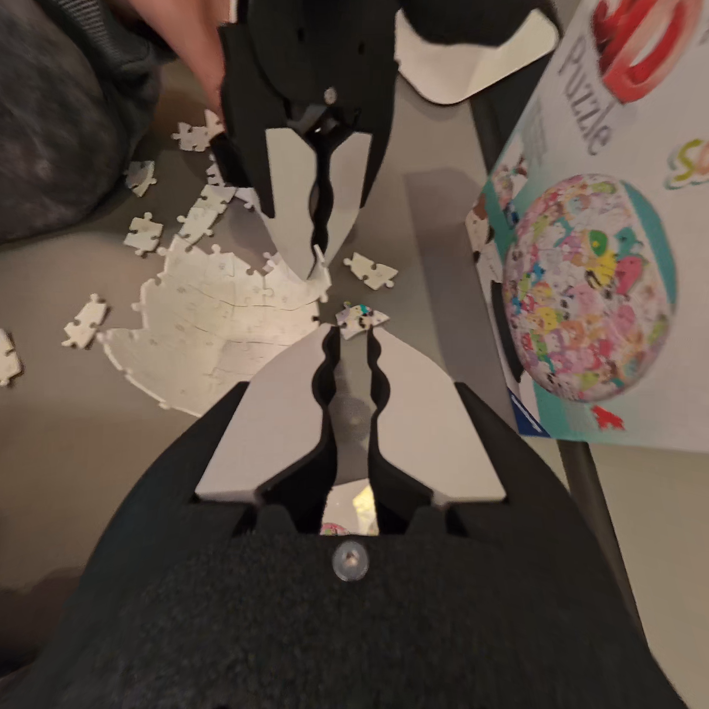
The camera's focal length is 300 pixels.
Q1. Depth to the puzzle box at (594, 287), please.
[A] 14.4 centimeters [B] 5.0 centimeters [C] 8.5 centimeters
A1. A

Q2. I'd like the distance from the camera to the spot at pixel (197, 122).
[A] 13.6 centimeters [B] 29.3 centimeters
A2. B

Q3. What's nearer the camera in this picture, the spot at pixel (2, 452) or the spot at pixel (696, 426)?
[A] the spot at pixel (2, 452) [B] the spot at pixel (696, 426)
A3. B

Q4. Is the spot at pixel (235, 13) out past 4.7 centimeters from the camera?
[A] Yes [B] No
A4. A

